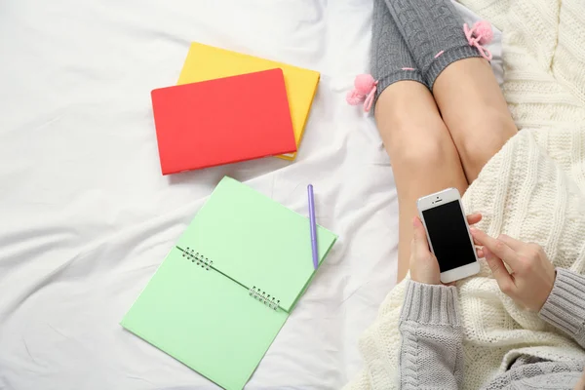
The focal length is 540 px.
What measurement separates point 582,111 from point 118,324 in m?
0.80

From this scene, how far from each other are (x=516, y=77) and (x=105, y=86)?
2.34ft

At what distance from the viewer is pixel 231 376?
2.62ft

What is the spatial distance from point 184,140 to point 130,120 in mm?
114

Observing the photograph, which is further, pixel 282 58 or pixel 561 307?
pixel 282 58

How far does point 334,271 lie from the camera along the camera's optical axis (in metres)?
0.85

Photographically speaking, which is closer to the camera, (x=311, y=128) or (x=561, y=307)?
(x=561, y=307)

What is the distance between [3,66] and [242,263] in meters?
0.56

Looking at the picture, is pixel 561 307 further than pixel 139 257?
No

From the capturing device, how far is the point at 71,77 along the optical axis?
0.96 meters

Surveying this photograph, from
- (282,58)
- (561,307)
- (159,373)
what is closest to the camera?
(561,307)

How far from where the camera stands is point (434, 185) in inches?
31.9

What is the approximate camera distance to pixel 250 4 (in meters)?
1.00

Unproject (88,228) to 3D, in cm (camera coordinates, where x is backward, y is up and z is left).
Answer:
(-87, -5, 33)

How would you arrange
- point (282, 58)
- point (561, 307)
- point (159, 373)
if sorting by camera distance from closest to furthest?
1. point (561, 307)
2. point (159, 373)
3. point (282, 58)

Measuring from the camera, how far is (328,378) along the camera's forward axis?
0.80m

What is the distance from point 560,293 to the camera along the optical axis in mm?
675

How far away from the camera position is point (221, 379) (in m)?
0.80

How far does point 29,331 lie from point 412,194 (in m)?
0.62

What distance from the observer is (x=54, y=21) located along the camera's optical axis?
987 mm

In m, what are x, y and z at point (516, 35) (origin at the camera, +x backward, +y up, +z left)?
(-0.95, 0.28, -0.39)

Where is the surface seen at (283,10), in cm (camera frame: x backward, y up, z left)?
(-100, 34, 2)

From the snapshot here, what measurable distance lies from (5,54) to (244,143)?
0.47 metres
